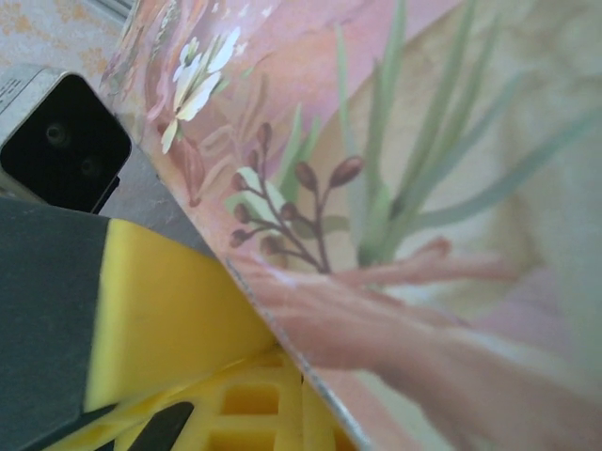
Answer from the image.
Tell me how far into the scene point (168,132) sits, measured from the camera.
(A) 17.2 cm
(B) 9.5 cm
B
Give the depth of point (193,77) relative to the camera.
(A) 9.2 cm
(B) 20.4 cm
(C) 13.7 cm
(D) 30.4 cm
A
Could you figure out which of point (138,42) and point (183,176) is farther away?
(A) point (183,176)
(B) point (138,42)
B
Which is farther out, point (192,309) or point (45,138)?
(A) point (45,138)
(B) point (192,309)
A
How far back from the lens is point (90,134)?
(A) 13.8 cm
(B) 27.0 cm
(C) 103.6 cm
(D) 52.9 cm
A
